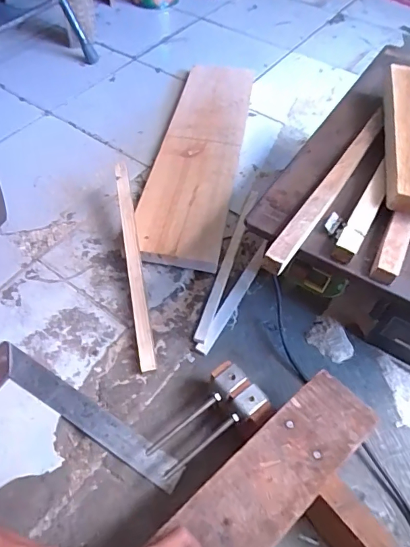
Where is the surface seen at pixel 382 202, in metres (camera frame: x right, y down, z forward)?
(0.193, -0.078, 0.491)

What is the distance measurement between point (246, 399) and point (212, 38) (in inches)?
40.48

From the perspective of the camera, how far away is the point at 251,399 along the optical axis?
1.761ft

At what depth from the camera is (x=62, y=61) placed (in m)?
1.11

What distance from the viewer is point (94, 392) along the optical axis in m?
0.61

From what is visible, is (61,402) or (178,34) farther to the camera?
(178,34)

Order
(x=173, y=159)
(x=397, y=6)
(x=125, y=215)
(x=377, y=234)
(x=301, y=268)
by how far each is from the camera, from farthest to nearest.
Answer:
(x=397, y=6)
(x=173, y=159)
(x=125, y=215)
(x=301, y=268)
(x=377, y=234)

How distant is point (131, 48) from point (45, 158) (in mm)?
504

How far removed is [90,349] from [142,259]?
168mm

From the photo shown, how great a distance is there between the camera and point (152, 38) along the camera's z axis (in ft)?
3.84

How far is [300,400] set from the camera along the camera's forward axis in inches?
20.19

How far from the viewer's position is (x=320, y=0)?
4.568 ft

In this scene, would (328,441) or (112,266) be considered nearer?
(328,441)

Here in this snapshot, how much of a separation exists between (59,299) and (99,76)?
2.213 ft

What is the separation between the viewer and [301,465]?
472mm

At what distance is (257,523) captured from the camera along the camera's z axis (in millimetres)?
438

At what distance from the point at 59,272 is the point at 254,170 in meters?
0.44

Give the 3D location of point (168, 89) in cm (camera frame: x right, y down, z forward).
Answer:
(-8.6, -43.8, 101.1)

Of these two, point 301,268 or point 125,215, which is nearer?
point 301,268

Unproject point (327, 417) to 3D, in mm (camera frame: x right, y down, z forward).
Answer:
(133, 156, 504)

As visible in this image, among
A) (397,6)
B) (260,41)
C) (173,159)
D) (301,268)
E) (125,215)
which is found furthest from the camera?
(397,6)

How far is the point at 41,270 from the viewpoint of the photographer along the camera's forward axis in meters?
0.70

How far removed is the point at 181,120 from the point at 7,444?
67.2 cm
